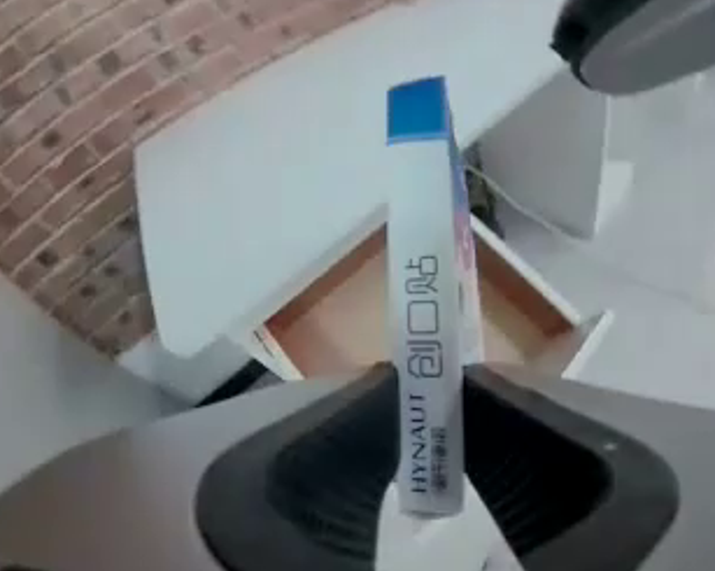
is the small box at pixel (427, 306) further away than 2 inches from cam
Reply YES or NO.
YES.
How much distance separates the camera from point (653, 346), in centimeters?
Point (653, 346) sits about 73.7 centimeters away.
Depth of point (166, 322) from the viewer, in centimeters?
Somewhere near 29.0 centimeters.
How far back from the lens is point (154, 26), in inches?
Estimated at 21.0 inches.
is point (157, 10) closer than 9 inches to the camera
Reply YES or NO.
NO.
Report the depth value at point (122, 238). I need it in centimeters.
Estimated at 73.7 centimeters.
